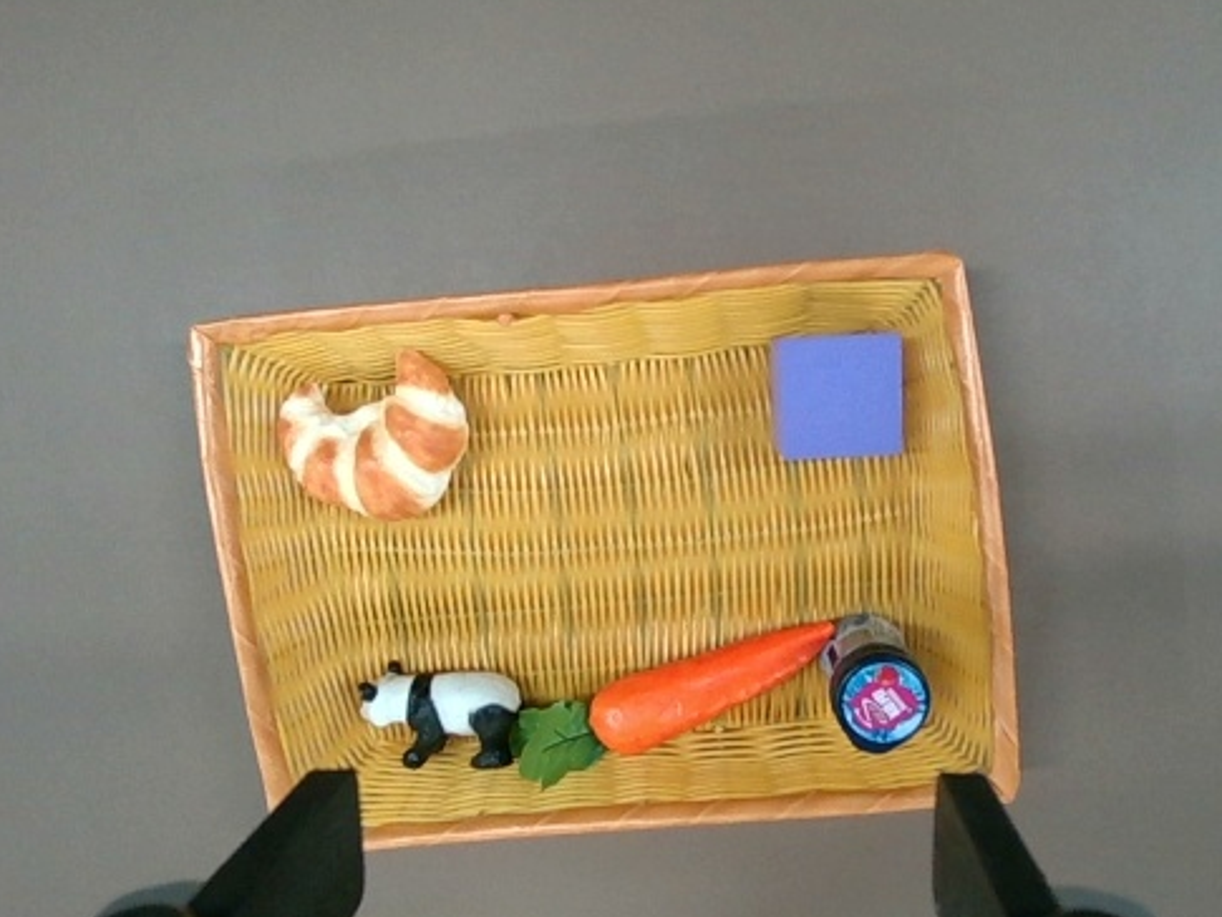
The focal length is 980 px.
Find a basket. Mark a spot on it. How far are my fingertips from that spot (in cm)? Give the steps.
Where the fingertips would meet: pixel (647, 830), depth ~ 16.4 cm
Basket: pixel (626, 525), depth ~ 55.3 cm
Ahead = object depth - fingertip depth = 55.3 - 16.4 = 38.9 cm
Right of the fingertips ~ -3.6 cm
Down from the fingertips ~ -2.6 cm
Distance = sqrt(ahead**2 + right**2 + down**2) = sqrt(38.9**2 + (-3.6)**2 + (-2.6)**2) = 39.2 cm
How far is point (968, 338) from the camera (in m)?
0.480
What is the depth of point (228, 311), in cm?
55.2
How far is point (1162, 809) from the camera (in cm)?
56.4
